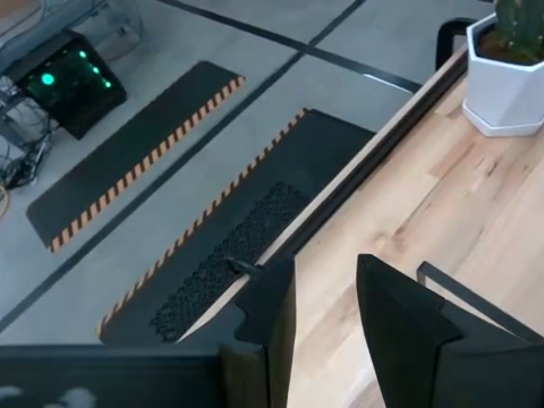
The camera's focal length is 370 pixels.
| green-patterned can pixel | Not visible. |
| pixel (218,201) to pixel (205,297) straight line | 1.02 metres. |
| pixel (147,193) to the white hexagonal pot seen at (520,57) dist | 1.91 metres. |
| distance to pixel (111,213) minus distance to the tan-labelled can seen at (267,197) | Not found. |
